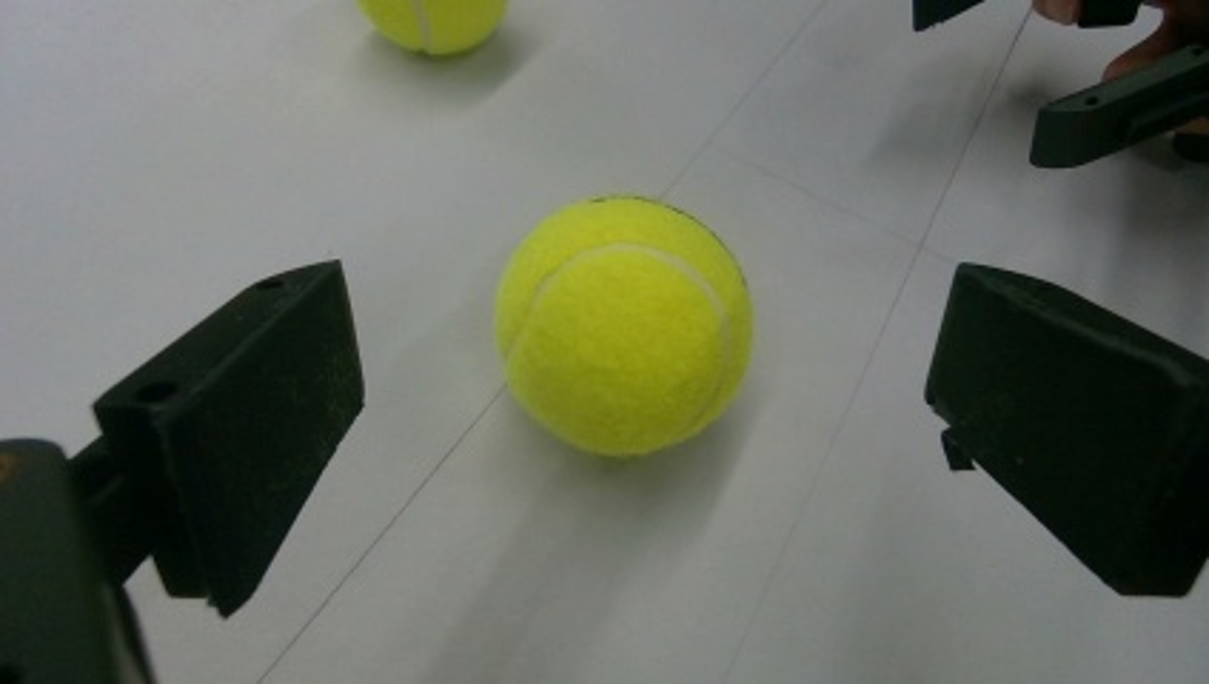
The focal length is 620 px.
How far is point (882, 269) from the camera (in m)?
0.226
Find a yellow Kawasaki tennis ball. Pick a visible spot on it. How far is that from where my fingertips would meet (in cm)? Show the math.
Where the fingertips would meet: at (630, 315), depth ≈ 10.8 cm
Yellow Kawasaki tennis ball: at (623, 303), depth ≈ 13.1 cm
Ahead = object depth - fingertip depth = 13.1 - 10.8 = 2.3 cm
Right of the fingertips ≈ -0.1 cm
Down from the fingertips ≈ -0.4 cm
Distance = √(ahead² + right² + down²) = √(2.3² + (-0.1)² + (-0.4)²) = 2.3 cm
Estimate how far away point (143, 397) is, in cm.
6.1
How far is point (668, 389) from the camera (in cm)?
13.5
